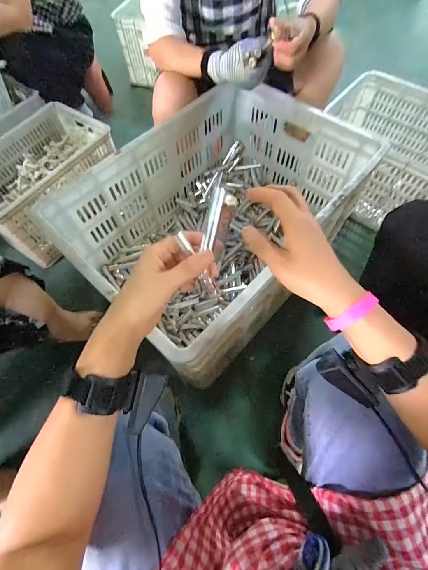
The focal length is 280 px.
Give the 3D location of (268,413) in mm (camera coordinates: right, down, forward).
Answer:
(146, 343, 758)

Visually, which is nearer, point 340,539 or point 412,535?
point 412,535

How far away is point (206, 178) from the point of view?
35.27 inches

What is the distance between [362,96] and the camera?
3.294 ft

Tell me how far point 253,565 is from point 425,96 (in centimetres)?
124.9

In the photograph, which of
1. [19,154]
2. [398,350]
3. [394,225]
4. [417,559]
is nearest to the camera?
[398,350]

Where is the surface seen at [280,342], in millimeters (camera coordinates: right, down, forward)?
(181, 158, 777)

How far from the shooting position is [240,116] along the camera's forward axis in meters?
0.84

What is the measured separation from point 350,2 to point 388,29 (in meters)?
0.28

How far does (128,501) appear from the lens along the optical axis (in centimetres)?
29.9

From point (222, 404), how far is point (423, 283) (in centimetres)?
55.2

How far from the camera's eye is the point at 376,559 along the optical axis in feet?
1.06

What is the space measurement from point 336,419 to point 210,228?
0.29m

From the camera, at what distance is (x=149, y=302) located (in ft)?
0.90

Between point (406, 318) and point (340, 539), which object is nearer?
point (340, 539)

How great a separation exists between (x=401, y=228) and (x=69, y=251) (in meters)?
0.64

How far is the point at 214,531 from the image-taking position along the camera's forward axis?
37.6 centimetres

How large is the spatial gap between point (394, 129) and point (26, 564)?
53.97 inches

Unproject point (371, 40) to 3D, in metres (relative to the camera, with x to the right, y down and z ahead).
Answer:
(0.801, -1.246, 1.441)

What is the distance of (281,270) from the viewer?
270 millimetres

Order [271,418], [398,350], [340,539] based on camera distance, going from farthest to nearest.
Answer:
[271,418], [340,539], [398,350]

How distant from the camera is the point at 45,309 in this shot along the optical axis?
2.247 feet
